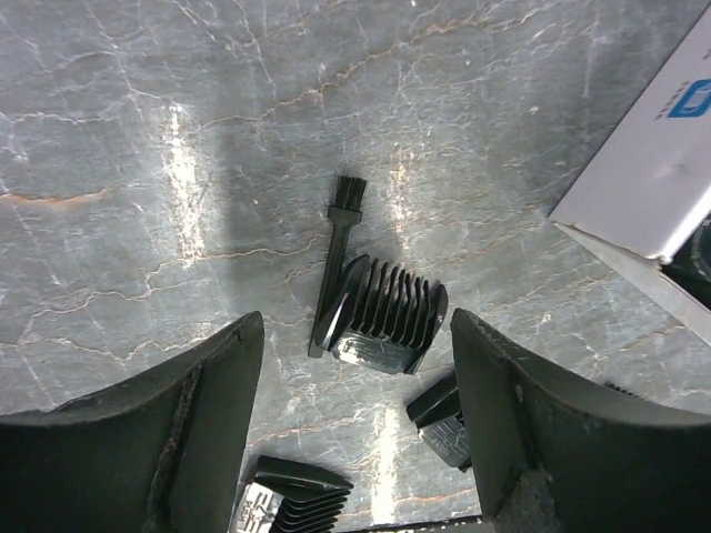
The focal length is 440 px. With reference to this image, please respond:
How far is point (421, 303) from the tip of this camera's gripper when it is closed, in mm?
47

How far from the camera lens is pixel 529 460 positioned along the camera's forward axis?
0.082m

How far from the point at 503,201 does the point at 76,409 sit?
0.165 m

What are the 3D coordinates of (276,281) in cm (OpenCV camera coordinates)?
(-3.5, 0.6, 18.0)

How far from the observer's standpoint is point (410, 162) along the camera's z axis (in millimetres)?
173

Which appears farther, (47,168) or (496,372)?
(47,168)

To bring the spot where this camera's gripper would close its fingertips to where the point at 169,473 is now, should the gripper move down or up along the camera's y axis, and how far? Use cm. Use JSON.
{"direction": "down", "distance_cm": 1.8}

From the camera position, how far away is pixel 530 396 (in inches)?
3.24

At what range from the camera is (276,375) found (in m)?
0.195

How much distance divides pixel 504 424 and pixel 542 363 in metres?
0.016

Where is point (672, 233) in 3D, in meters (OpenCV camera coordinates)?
(0.096, -0.011, 0.133)

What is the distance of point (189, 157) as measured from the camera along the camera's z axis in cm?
15.9

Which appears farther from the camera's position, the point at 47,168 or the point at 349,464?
the point at 349,464

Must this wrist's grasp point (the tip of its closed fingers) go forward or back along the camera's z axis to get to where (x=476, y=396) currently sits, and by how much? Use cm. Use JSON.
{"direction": "back", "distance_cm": 3.0}

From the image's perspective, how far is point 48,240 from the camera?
0.526 feet

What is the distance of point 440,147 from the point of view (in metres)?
0.173

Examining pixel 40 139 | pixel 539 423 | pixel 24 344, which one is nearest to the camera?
pixel 539 423

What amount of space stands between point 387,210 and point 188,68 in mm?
89

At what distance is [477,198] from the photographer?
0.183 m

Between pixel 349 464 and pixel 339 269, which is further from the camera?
pixel 349 464

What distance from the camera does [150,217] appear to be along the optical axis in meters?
0.164

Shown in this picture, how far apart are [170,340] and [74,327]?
3.6cm

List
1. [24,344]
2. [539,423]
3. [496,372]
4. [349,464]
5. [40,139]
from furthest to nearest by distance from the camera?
[349,464] > [24,344] > [40,139] > [496,372] > [539,423]

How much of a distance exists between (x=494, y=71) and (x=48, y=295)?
0.634ft

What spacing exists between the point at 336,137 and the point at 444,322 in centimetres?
9.5

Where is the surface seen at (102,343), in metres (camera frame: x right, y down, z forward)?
(-0.106, 0.031, 0.177)

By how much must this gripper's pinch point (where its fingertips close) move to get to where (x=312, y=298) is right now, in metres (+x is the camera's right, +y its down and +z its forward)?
(-0.019, -0.006, 0.036)
